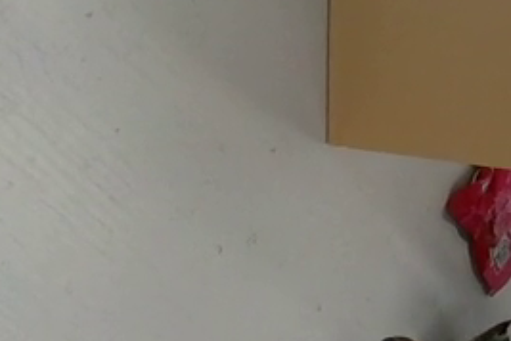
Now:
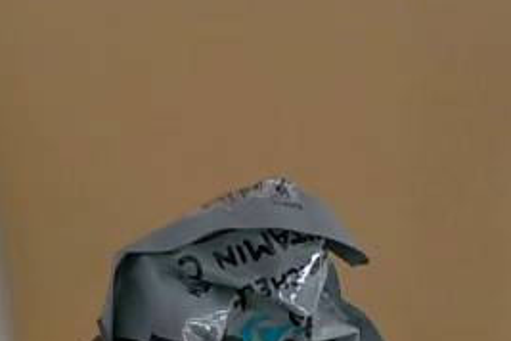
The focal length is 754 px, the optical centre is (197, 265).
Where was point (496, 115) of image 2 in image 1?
out of view
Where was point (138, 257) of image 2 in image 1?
moved
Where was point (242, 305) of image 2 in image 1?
moved
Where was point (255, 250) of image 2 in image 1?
moved
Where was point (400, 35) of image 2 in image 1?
out of view
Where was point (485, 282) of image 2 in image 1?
out of view
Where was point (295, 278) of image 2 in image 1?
moved
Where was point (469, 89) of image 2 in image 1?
out of view
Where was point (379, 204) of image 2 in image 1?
out of view
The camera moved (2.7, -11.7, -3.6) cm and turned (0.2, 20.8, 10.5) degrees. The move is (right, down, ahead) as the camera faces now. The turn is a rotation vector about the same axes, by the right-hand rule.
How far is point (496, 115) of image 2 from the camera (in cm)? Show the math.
In image 1: out of view, so can't triangulate
Depth ≈ 25.2 cm
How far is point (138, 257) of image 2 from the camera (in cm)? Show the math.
In image 1: it moved, so can't triangulate
Depth ≈ 13.3 cm
